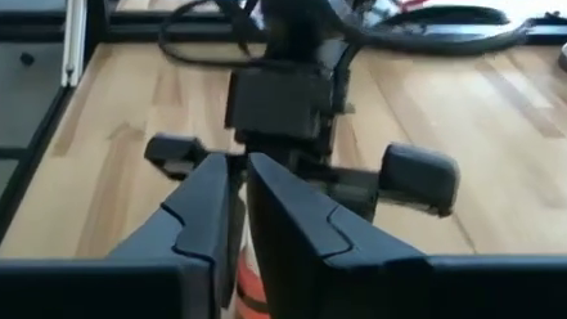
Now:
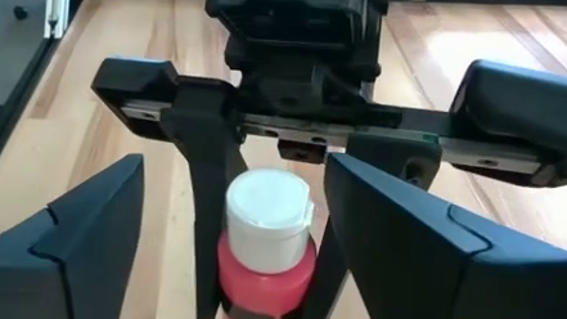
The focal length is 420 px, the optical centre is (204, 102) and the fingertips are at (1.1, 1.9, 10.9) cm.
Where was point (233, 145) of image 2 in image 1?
[236, 191]
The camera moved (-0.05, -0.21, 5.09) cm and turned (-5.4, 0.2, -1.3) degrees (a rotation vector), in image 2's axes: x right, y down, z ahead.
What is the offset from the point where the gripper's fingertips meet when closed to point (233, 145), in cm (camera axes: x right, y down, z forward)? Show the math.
In image 1: (236, 191)
Lens distortion: small
Corrected for the turn = (236, 191) rotated by (5.4, -0.2, 1.3) degrees = (232, 151)
Parallax in y = 151 - 145 = 6 px, too small to triangulate
Depth by eye ≈ 17.1 cm
Right of the camera = (x - centre x) · depth / focal length = (233 - 204) · 17.1 / 420 = 1.2 cm
Down from the camera = (y - centre y) · depth / focal length = (145 - 102) · 17.1 / 420 = 1.8 cm
From the fingertips = (right, down, depth) - fingertips = (1.2, 1.8, 17.1) - (1.1, 1.9, 10.9) = (0.1, -0.1, 6.2) cm
Between the fingers? no
